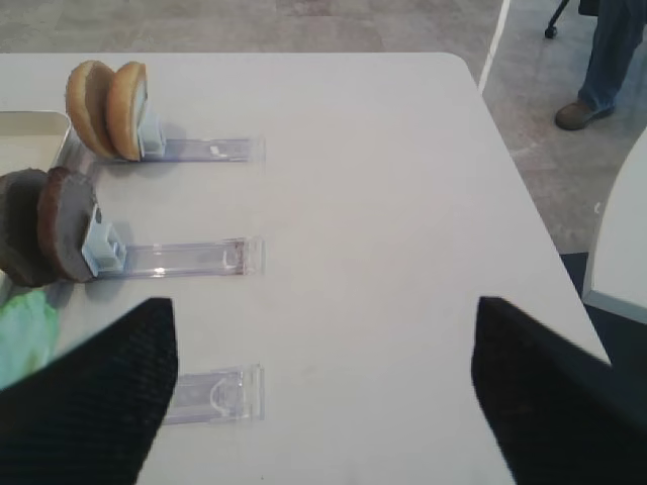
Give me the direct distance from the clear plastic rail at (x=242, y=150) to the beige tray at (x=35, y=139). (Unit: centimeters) Measured in 3D, the distance from the clear plastic rail at (x=242, y=150) to the beige tray at (x=35, y=139) is 22.3 cm.
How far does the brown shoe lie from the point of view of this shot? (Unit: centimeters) Measured from the camera, the brown shoe is 197.7 cm away.
